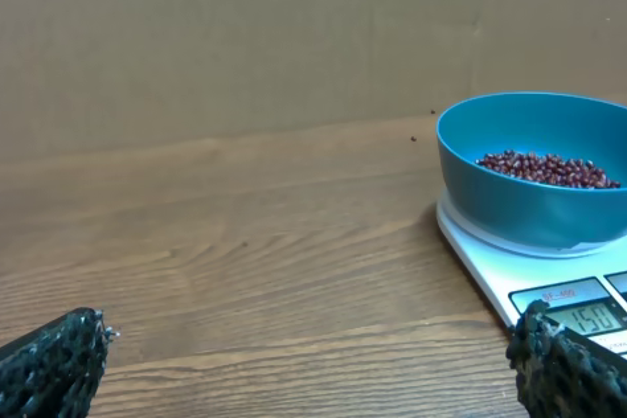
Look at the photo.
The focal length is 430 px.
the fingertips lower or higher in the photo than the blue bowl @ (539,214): lower
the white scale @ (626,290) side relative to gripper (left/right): right
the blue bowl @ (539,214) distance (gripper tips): 22.9 cm
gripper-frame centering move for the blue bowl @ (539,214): right by 14.3 cm, down by 6.7 cm
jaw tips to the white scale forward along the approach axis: 15.7 cm
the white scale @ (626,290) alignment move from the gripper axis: right by 21.2 cm, down by 12.2 cm
